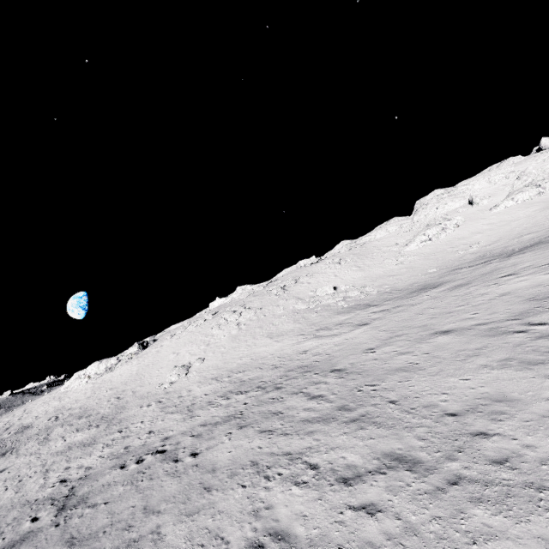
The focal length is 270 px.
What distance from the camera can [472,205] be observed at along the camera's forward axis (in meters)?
53.1

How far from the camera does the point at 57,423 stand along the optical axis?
94.9 ft

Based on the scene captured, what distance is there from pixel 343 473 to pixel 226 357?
23181 millimetres

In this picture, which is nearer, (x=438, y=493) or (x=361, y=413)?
(x=438, y=493)

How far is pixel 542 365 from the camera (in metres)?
10.2

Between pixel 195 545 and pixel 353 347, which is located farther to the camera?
pixel 353 347

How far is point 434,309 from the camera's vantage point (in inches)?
803

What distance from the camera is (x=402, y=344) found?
16.5 metres

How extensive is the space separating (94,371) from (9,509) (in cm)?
3083

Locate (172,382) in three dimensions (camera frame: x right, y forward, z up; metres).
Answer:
(-10.72, 28.95, -11.36)

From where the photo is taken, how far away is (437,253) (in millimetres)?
41062

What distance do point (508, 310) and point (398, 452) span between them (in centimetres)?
1229

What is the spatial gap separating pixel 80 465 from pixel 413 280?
35.4 metres

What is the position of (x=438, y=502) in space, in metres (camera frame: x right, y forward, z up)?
(4.00, 6.68, -5.55)

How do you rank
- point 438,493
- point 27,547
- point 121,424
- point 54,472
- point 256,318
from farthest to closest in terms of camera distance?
1. point 256,318
2. point 121,424
3. point 54,472
4. point 27,547
5. point 438,493

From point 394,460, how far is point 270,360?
16510 millimetres

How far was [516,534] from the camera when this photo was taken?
18.2 feet

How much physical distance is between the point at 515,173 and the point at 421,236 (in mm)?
27903

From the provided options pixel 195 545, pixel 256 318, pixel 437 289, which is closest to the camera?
pixel 195 545

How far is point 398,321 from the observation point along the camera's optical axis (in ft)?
68.8

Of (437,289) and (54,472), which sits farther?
(437,289)

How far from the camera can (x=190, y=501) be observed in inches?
381

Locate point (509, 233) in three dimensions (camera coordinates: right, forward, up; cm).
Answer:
(3165, 3703, 550)
